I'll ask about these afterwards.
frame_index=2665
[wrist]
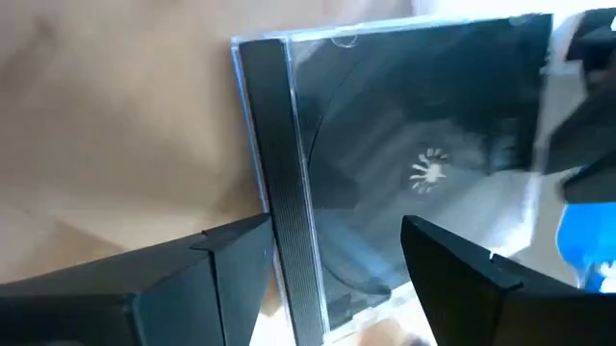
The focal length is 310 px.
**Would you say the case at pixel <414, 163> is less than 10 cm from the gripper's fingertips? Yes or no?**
yes

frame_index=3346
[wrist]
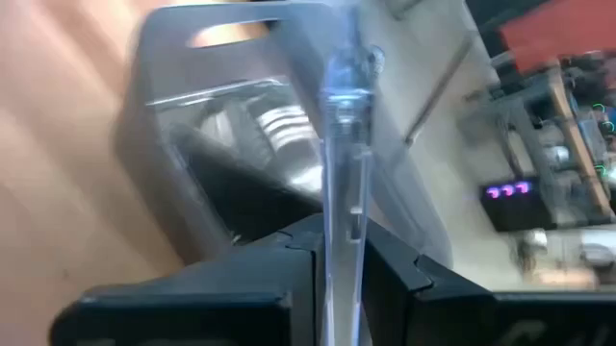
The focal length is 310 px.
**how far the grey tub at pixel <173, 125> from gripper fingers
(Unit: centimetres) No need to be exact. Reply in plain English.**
Straight-line range from the fingertips to the grey tub at pixel <173, 125>: 12 cm.

